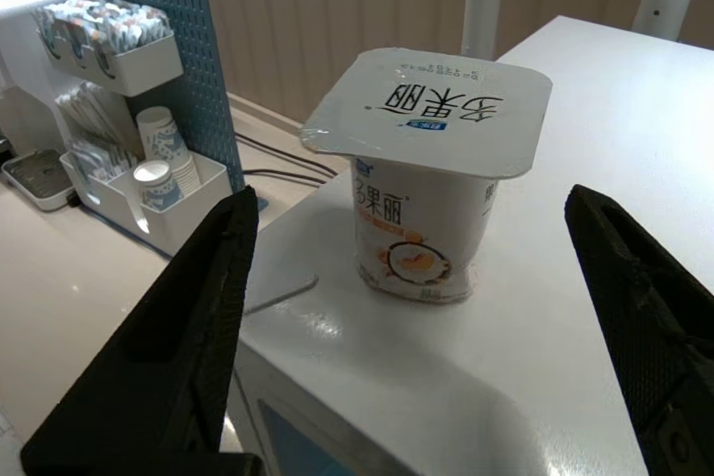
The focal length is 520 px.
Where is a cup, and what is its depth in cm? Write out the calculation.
Pixel: (152, 173)
Endpoints: (144, 161), (167, 207)
Span in the image = √((167 − 144)² + (207 − 161)²) = 51 px
True span ≈ 8.3 cm
Depth = focal length × true span / span in the image = 520 × 8.3 / 51 = 84.6 cm
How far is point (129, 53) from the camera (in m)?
0.726
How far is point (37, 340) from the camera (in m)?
0.758
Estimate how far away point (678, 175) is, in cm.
22.0
